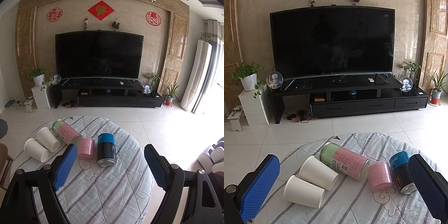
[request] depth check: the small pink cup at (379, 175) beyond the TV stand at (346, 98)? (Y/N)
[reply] N
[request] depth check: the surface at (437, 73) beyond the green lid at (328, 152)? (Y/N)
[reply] Y
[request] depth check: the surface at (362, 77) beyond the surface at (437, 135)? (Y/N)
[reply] Y
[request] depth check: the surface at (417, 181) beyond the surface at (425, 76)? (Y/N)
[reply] N
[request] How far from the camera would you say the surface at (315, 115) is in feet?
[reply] The range from the camera to the surface at (315, 115) is 6.1 ft.
